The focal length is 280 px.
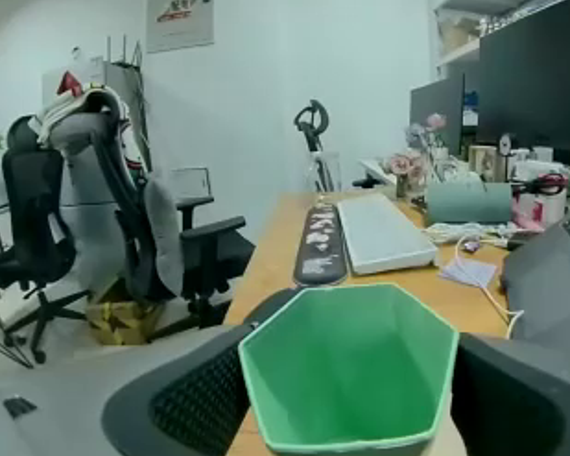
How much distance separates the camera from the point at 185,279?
3.554 ft

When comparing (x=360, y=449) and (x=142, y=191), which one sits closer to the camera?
(x=360, y=449)

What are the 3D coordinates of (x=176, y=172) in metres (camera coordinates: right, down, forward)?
(-0.735, -0.355, 1.852)

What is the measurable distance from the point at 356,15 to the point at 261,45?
69.1cm

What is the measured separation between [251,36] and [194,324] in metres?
1.68

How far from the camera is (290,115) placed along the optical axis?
1772 mm

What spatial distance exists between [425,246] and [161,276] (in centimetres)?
91.0

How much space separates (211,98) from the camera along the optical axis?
1692 millimetres

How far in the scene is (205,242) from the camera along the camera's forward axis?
1037 mm

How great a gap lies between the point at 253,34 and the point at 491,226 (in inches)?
68.37

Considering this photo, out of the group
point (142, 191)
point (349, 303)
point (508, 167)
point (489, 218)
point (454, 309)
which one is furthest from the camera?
point (142, 191)

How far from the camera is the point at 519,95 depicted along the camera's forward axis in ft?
1.74

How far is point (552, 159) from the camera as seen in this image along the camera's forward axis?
19.96 inches

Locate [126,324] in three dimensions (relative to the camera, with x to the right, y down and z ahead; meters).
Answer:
(-0.842, 0.504, 1.417)

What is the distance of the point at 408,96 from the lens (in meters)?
1.69

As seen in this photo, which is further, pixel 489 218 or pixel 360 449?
pixel 489 218

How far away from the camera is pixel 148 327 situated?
1.51m

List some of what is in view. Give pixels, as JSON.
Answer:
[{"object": "cup", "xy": [347, 394]}]
